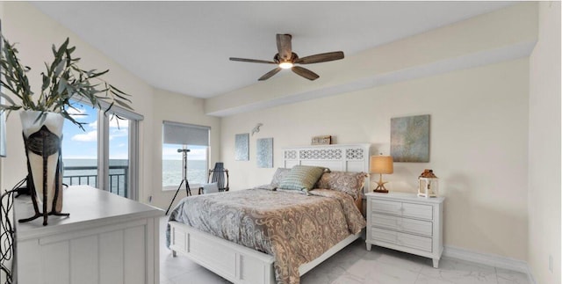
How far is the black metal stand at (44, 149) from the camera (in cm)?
89.5
